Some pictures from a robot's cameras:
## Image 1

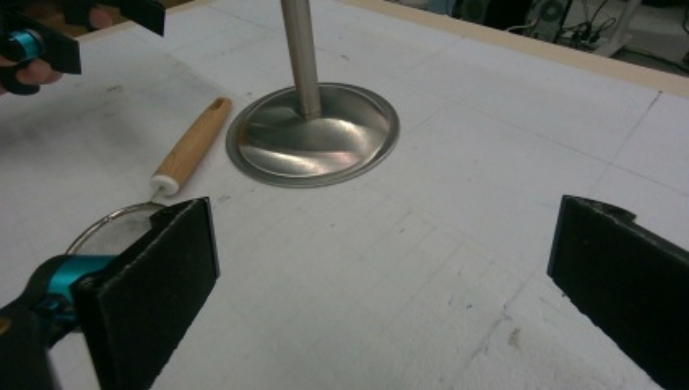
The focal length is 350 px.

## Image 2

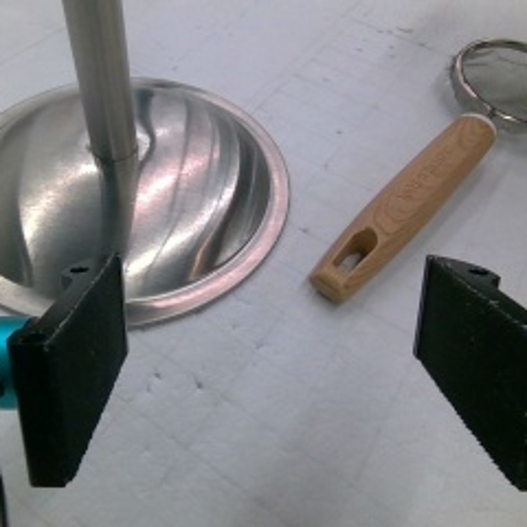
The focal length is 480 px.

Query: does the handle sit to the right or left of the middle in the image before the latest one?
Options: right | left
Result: left
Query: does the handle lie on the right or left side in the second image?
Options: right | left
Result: right
